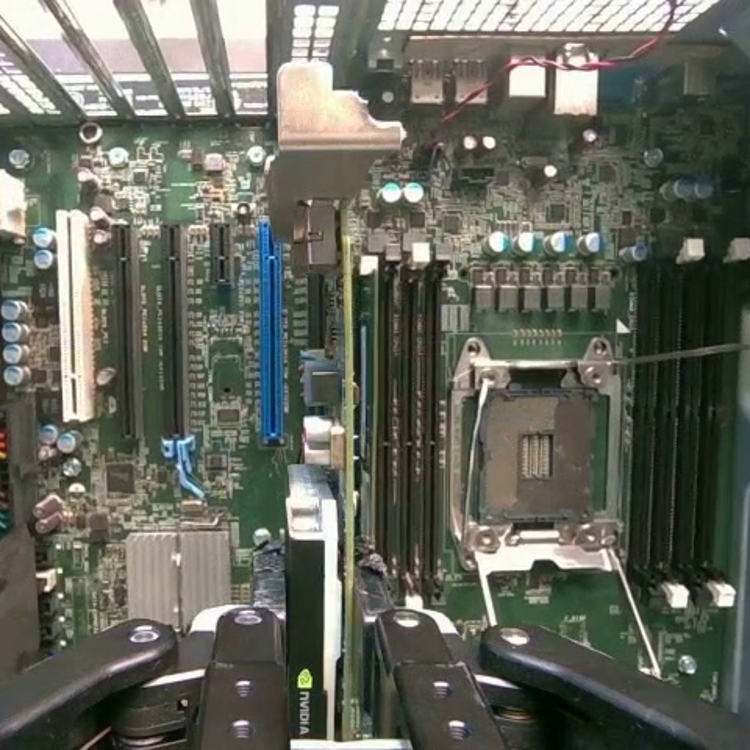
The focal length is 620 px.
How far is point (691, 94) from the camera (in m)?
0.239
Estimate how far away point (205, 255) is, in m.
0.263
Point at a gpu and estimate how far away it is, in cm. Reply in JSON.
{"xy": [317, 546], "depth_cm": 12.6}
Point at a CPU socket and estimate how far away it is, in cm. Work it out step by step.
Position in the image: (535, 455)
Endpoints: (534, 360), (534, 563)
Size in the image = 563 - 360 = 203 px
Physical size ≈ 8.8 cm
Depth = focal length · physical size / size in the image = 620 · 8.8 / 203 = 26.9 cm
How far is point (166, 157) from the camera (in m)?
0.260
